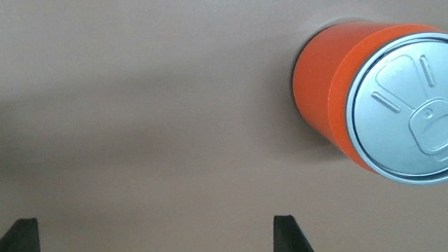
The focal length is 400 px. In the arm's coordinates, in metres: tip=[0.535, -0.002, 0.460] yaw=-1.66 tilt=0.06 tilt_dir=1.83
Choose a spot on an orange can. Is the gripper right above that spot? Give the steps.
Orange can: at (398, 102)
Going straight down, the gripper lands at: (189, 75)
Gap right in the picture ≈ 0.228 m
Gap up in the picture ≈ -0.004 m
Picture right, in the arm's axes = (cos(yaw), sin(yaw)) = (cos(-1.66), sin(-1.66)) = (-0.089, -0.996)
Picture up, in the arm's axes = (-sin(yaw), cos(yaw)) = (0.996, -0.089)
Move = gap right × picture right + gap up × picture up = 0.228 × (-0.089, -0.996) + (-0.004) × (0.996, -0.089) = (-0.024, -0.227) m
Goal = tip + move = (0.535, -0.002) + (-0.024, -0.227) = (0.511, -0.229) m
Distance to move = √((-0.024)² + (-0.227)²) = 0.228 m
Lined up (within 0.02 m)? 0.228 ≥ 0.02, so no
